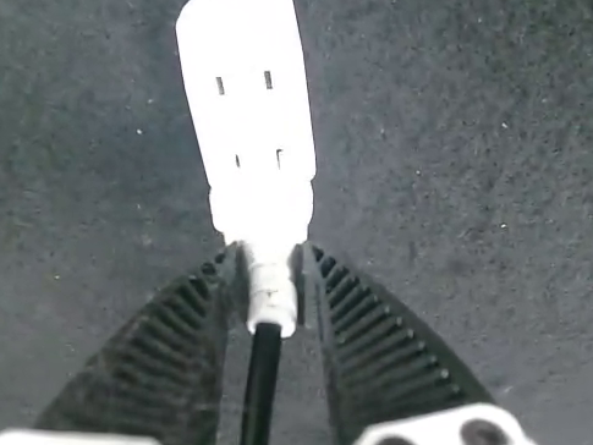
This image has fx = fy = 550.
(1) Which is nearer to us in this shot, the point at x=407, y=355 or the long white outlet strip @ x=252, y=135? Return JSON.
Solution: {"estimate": "point at x=407, y=355"}
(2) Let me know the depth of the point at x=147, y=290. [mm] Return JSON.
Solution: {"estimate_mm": 190}
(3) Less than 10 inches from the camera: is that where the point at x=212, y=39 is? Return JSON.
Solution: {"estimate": true}
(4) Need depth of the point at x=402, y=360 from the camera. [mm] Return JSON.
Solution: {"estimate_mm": 96}
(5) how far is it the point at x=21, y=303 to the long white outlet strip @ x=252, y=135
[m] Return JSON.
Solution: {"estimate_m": 0.105}
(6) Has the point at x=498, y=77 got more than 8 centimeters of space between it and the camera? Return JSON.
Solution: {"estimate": true}
